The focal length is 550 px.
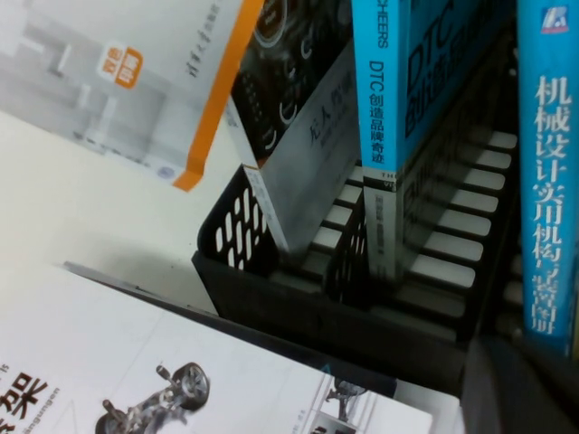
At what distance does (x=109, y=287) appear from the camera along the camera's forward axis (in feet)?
1.161

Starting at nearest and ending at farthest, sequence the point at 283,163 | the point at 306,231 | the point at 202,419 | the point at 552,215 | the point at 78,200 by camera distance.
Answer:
the point at 552,215
the point at 202,419
the point at 283,163
the point at 306,231
the point at 78,200

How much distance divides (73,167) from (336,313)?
12.60 inches

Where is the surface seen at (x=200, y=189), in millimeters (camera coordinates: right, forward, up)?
(-74, 466, 34)

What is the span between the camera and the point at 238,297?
34.0cm

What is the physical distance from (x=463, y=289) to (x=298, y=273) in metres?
0.118

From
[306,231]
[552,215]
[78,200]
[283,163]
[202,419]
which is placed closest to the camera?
[552,215]

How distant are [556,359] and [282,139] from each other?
249 millimetres

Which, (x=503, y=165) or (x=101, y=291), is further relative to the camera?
(x=503, y=165)

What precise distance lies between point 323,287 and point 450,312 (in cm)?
12.3

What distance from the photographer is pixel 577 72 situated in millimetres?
163

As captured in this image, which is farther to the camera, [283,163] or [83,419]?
[283,163]

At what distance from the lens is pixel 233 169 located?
0.473 m

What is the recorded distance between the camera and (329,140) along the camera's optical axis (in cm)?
39.6

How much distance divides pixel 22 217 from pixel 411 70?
371mm

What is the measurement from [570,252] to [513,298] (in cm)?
16.4

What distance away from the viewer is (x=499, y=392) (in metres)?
0.090

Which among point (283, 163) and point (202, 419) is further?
point (283, 163)

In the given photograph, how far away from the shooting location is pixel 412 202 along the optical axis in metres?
0.338

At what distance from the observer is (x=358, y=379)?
296 millimetres

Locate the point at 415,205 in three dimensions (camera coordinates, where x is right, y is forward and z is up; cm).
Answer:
(8.2, 35.0, 1.5)

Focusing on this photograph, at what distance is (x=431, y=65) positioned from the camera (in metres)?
0.277

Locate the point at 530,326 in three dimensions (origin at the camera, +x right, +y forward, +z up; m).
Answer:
(0.119, 0.270, -0.048)
